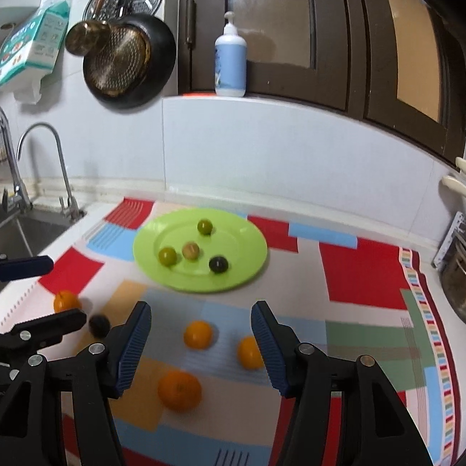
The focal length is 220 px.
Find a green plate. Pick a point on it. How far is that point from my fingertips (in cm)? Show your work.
Where the fingertips would meet: at (202, 307), depth ~ 12.9 cm
Green plate: at (251, 250), depth ~ 35.2 cm
Ahead = object depth - fingertip depth = 35.2 - 12.9 = 22.3 cm
Right of the fingertips ~ 8.1 cm
Down from the fingertips ~ -3.0 cm
Total distance = sqrt(ahead**2 + right**2 + down**2) = sqrt(22.3**2 + 8.1**2 + (-3.0)**2) = 23.9 cm
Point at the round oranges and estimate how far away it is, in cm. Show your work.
Position in the image: (197, 334)
Edges: (183, 335), (213, 335)
Apparent size = 213 - 183 = 30 px
Real size ~ 3.2 cm
Depth = focal length * real size / apparent size = 220 * 3.2 / 30 = 23.5 cm
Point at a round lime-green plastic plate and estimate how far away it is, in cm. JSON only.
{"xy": [245, 275], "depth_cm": 29.9}
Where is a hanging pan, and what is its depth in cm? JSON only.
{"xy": [126, 63], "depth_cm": 28.8}
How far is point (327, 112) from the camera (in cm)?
31.3
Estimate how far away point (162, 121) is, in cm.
38.9
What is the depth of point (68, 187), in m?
0.439
